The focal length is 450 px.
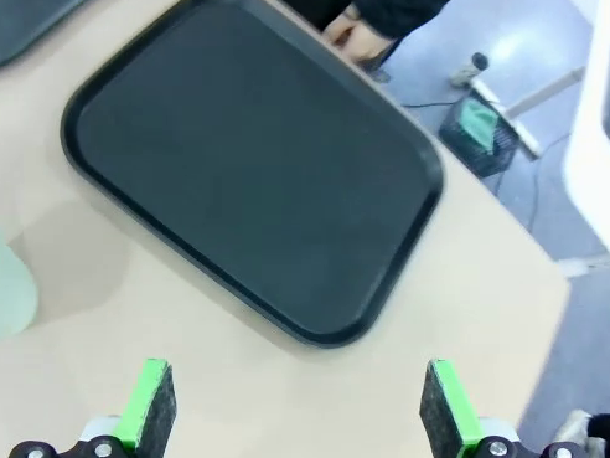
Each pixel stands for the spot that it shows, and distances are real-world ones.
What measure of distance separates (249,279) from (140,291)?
9.5 cm

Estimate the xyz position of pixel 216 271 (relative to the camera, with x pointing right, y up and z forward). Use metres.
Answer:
(-0.075, -0.036, 0.373)

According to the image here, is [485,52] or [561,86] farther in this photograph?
[485,52]

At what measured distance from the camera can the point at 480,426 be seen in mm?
95

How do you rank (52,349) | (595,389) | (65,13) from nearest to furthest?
(52,349) < (65,13) < (595,389)

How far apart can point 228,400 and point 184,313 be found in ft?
0.27

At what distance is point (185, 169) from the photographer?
0.39 metres

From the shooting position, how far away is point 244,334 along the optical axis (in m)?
0.38

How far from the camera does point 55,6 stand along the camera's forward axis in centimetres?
36.6

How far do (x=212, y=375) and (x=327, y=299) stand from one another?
125 mm

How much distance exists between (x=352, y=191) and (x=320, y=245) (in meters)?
0.07

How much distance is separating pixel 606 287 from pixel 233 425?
220.9 cm

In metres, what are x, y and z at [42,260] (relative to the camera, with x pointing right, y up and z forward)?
(-0.218, -0.025, 0.326)

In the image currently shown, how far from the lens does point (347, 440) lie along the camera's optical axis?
0.39 m

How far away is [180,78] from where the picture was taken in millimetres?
400

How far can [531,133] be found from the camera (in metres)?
1.87

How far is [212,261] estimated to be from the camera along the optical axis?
0.38m

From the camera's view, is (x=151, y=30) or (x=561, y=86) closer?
(x=151, y=30)

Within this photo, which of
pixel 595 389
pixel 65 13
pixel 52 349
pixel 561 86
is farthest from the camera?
pixel 595 389

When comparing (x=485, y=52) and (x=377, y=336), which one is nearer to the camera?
(x=377, y=336)

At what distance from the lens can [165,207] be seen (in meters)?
0.37

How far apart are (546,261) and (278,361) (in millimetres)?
381

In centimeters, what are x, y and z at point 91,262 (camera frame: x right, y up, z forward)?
(-17.8, -2.7, 34.2)
